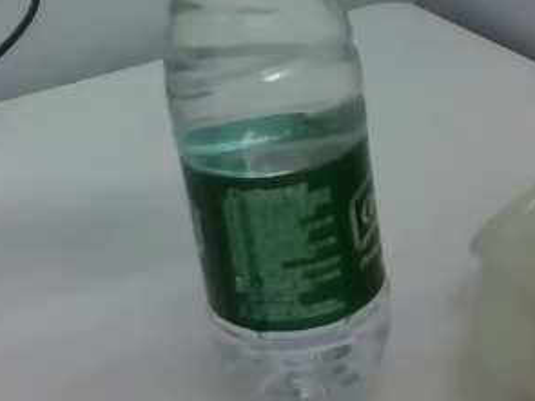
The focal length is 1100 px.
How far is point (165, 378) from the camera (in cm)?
45.5
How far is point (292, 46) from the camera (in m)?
0.335
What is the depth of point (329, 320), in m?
0.356
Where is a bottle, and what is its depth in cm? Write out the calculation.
Pixel: (262, 68)
Endpoints: (175, 126), (364, 102)
Apparent size = sqrt((364 - 175)**2 + (126 - 102)**2) = 191 px
Physical size ~ 6.1 cm
Distance = focal length * physical size / apparent size = 1100 * 6.1 / 191 = 35.1 cm
